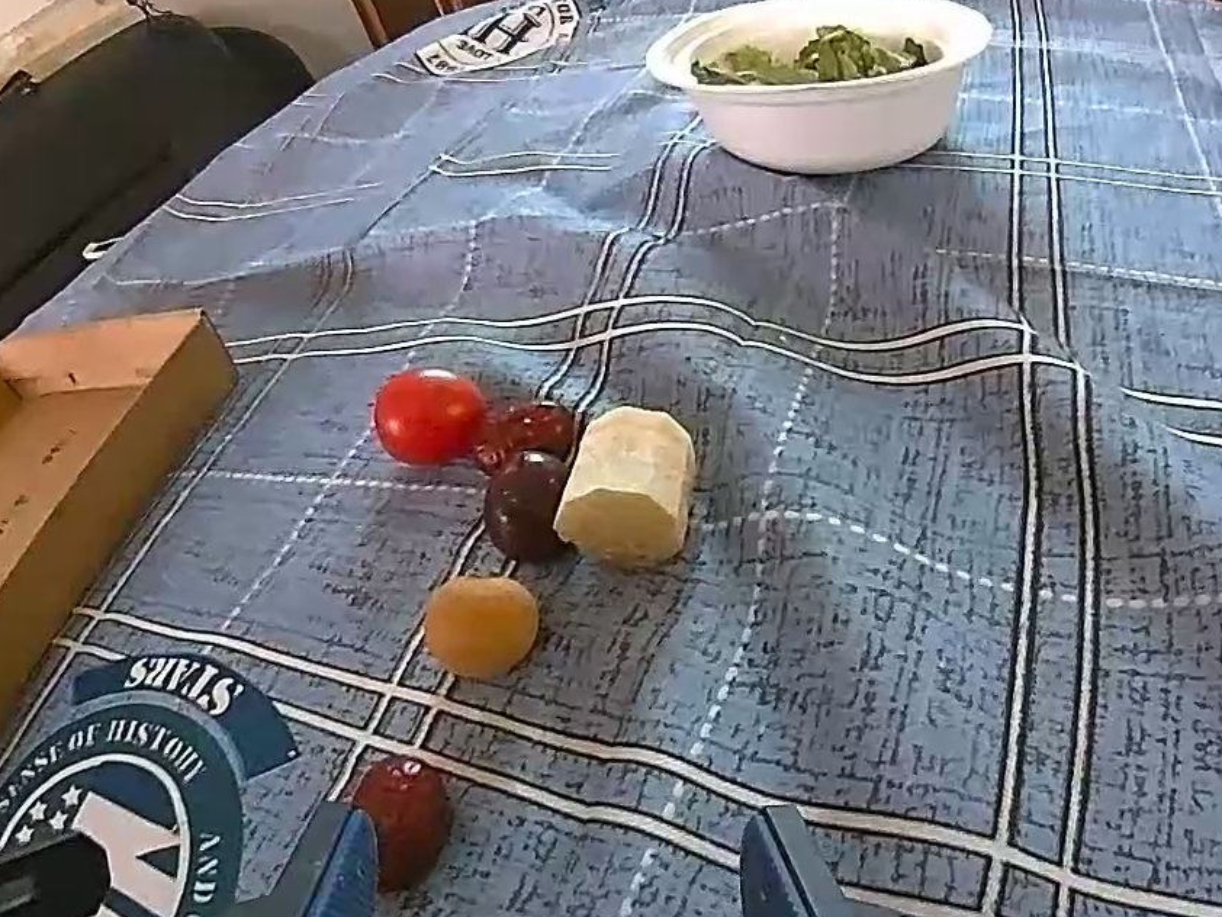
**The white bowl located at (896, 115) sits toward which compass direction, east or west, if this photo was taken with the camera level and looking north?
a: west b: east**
b

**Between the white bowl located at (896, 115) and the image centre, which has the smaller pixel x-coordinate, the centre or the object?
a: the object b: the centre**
b

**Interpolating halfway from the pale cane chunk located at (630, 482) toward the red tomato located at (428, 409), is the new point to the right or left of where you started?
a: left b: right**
a

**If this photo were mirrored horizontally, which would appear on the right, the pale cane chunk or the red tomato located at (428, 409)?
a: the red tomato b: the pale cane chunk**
a

